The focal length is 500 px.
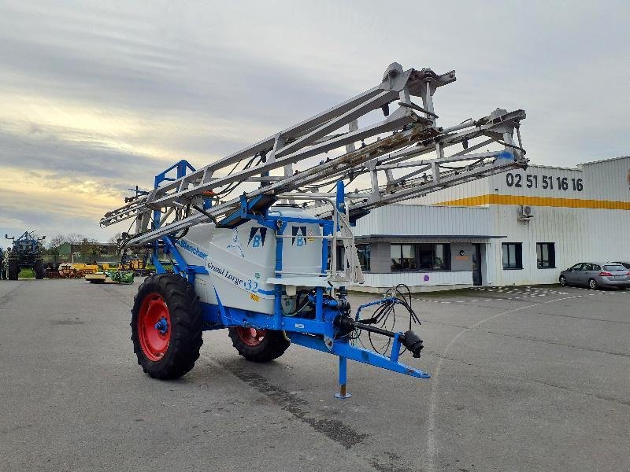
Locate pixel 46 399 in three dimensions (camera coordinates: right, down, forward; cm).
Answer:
(-313, 191, 589)

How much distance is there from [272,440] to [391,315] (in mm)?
9305

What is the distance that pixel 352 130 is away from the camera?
519cm

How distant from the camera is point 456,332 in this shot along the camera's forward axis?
37.1 ft

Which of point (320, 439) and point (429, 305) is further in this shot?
point (429, 305)

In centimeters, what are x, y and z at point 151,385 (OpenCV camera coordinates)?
(-212, 195, 655)

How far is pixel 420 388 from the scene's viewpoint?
646 centimetres

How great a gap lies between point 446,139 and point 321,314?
2.70m

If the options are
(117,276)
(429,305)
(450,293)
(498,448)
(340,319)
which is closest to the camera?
(498,448)

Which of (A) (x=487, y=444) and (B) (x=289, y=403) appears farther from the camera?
(B) (x=289, y=403)

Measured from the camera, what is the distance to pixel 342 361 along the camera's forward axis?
19.4 feet

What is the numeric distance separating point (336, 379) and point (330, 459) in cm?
266

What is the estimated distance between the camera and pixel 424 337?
10.6 meters

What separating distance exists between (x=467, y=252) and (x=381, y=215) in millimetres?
5715

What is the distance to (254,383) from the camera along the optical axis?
21.9 ft

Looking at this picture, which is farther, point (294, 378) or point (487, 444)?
point (294, 378)

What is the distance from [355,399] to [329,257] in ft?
6.84

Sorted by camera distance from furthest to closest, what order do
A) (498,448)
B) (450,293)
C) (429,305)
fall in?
(450,293) > (429,305) > (498,448)

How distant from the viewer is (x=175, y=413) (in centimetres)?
545

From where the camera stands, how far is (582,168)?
95.0 ft

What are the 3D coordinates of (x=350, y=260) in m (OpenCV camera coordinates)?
(0.41, 0.29, 5.92)

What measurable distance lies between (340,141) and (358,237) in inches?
694

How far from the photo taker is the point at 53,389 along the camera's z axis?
631cm
